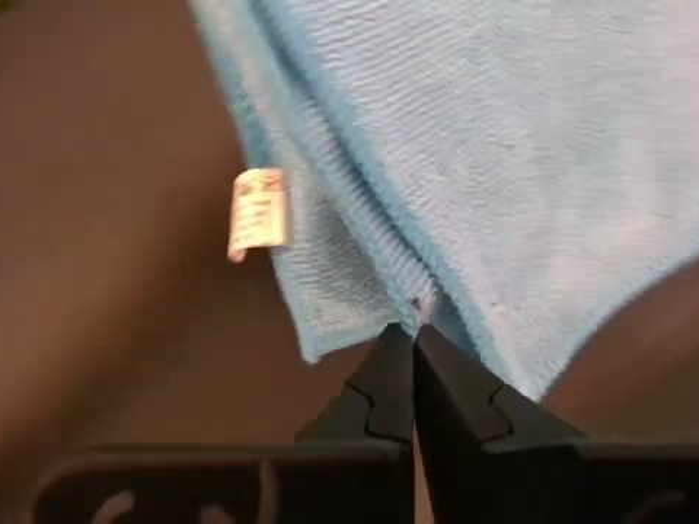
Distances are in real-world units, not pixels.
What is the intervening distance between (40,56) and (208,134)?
4.7 centimetres

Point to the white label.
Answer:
(257, 216)

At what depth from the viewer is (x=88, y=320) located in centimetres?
14.7

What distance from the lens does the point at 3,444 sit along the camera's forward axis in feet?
0.512

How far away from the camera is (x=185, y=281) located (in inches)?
5.77

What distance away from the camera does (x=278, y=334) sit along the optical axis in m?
0.153

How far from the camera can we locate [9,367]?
5.88 inches

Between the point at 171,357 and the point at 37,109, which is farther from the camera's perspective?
the point at 171,357

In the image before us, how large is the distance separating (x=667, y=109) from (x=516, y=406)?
0.127 meters

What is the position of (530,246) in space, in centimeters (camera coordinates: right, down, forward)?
(5.5, -0.5, 14.1)

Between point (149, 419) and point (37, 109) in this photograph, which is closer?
point (37, 109)

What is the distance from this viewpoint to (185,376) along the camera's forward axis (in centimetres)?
15.5

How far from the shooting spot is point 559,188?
0.467ft

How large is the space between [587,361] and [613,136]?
7.9 cm

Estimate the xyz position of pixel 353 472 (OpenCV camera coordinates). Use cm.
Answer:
(0.0, 1.6, 3.5)

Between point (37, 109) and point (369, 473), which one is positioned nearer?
point (369, 473)

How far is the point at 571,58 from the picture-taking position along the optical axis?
0.443 feet
